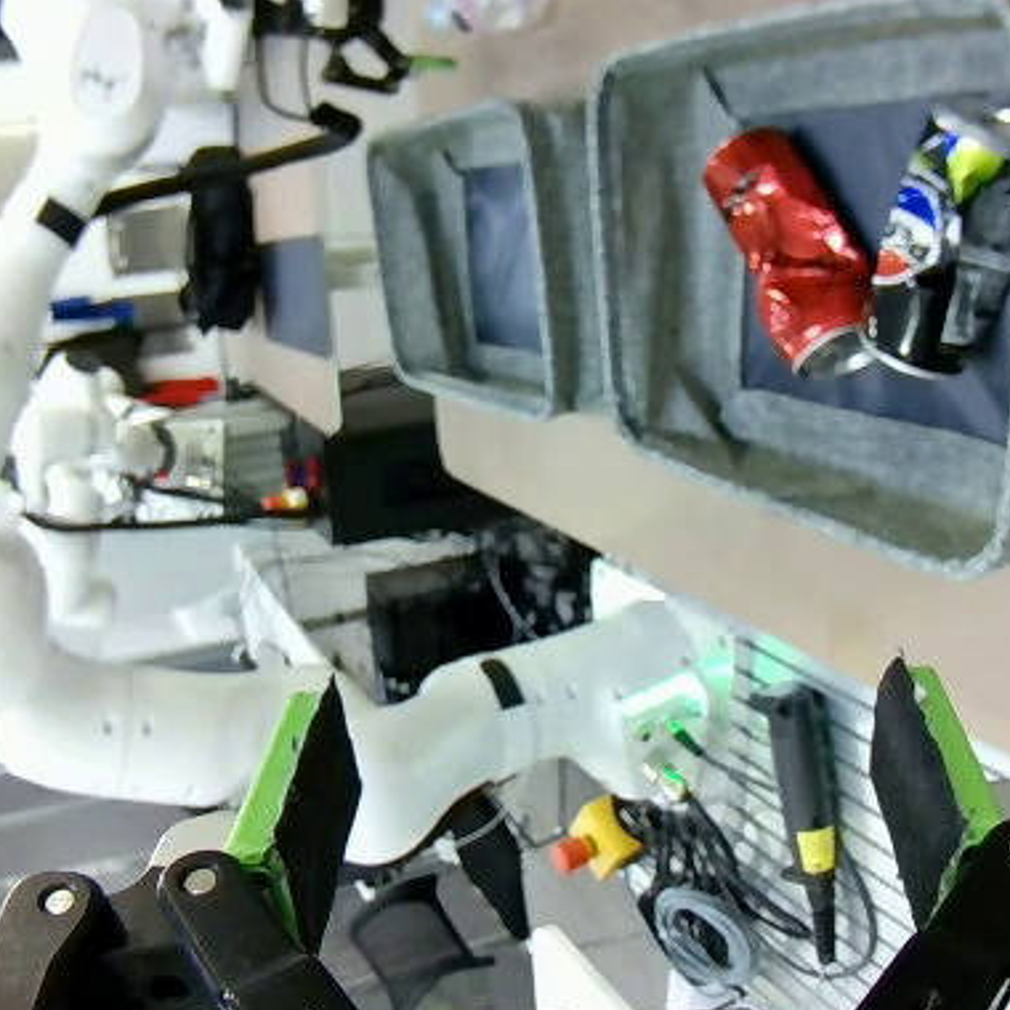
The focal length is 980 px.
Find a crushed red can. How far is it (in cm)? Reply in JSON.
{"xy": [788, 229], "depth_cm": 45.8}
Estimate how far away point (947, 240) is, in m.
0.362
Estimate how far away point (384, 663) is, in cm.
285.9
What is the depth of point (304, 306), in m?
1.937
